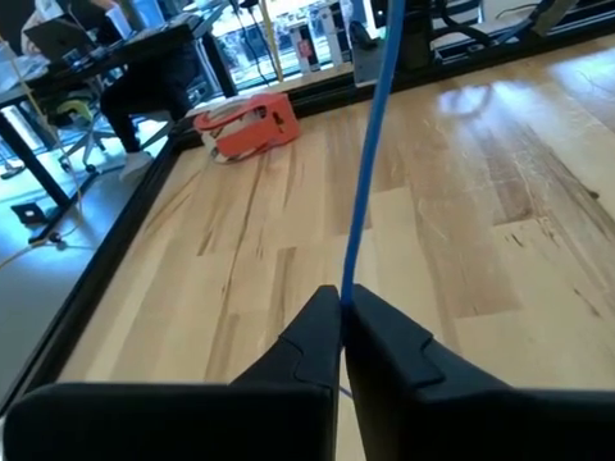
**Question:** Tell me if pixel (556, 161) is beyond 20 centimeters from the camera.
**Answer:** Yes

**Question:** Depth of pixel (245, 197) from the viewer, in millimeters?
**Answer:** 477 millimeters

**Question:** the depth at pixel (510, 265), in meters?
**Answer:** 0.296 meters

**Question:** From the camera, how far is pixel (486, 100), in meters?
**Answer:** 0.485 meters

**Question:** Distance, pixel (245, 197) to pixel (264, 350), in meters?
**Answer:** 0.220 meters

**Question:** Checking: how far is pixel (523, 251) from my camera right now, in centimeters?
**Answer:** 30.2 centimeters

